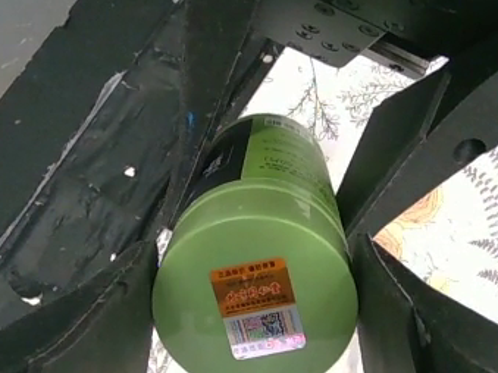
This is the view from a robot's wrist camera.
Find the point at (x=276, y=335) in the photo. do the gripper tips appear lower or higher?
Higher.
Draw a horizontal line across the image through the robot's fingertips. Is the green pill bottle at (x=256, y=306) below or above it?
Below.
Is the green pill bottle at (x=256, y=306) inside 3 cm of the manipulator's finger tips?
Yes.
